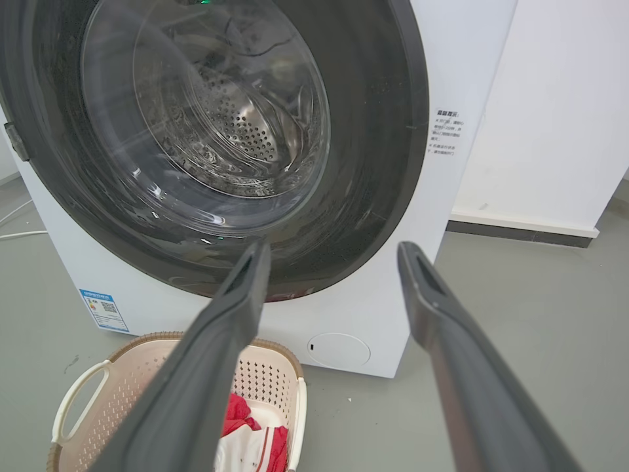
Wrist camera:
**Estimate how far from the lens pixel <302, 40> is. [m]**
Estimated at 0.301 m.

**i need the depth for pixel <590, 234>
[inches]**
Looks like 38.3 in.

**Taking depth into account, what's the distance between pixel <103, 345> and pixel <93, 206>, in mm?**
My estimate is 397 mm.

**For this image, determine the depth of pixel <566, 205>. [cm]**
The depth is 94.4 cm.

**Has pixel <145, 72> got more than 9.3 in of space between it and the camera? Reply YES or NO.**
YES

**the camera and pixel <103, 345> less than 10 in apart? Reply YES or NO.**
NO

